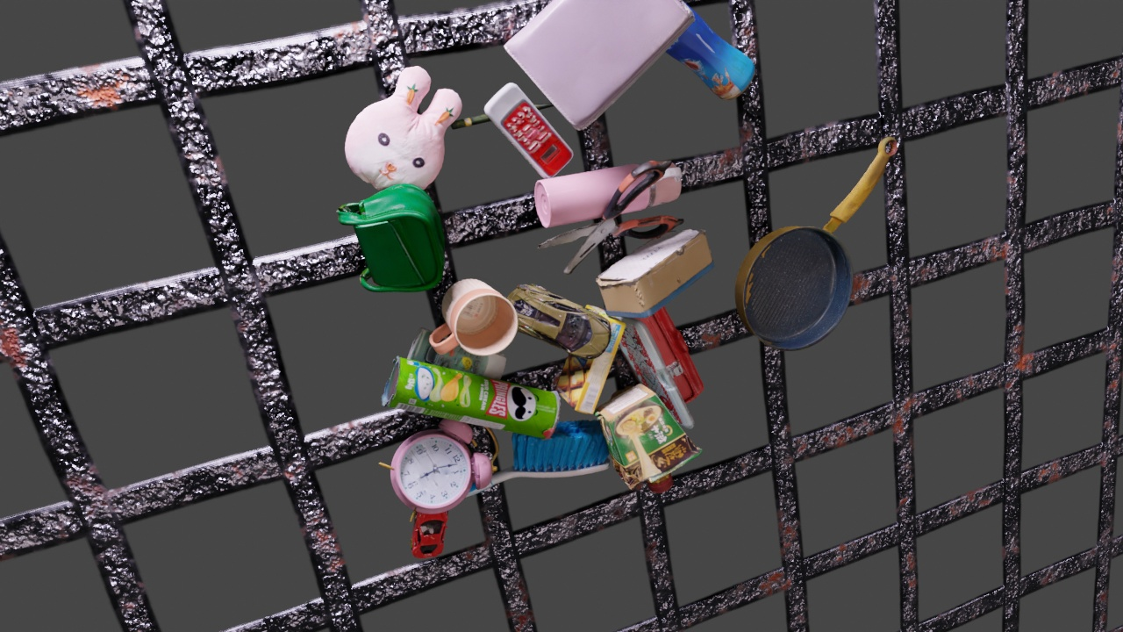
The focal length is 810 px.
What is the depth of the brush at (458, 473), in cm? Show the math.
Edge pixels: (391, 477), (606, 446)
True size parallel to the image plane ≈ 32.0 cm
Size in pixels = √((606 − 391)² + (477 − 446)²) = 217 px
Depth = focal length × true size / size in pixels = 810 × 32.0 / 217 = 119.4 cm
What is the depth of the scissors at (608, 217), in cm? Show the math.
Edge pixels: (539, 245), (682, 220)
True size parallel to the image plane ≈ 19.7 cm
Size in pixels = √((682 − 539)² + (245 − 220)²) = 145 px
Depth = focal length × true size / size in pixels = 810 × 19.7 / 145 = 110.0 cm
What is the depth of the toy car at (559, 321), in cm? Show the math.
Edge pixels: (507, 297), (609, 342)
True size parallel to the image plane ≈ 15.4 cm
Size in pixels = √((609 − 507)² + (342 − 297)²) = 111 px
Depth = focal length × true size / size in pixels = 810 × 15.4 / 111 = 112.4 cm
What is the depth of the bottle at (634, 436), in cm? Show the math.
Edge pixels: (640, 385), (655, 493)
True size parallel to the image plane ≈ 16.8 cm
Size in pixels = √((655 − 640)² + (493 − 385)²) = 109 px
Depth = focal length × true size / size in pixels = 810 × 16.8 / 109 = 124.8 cm
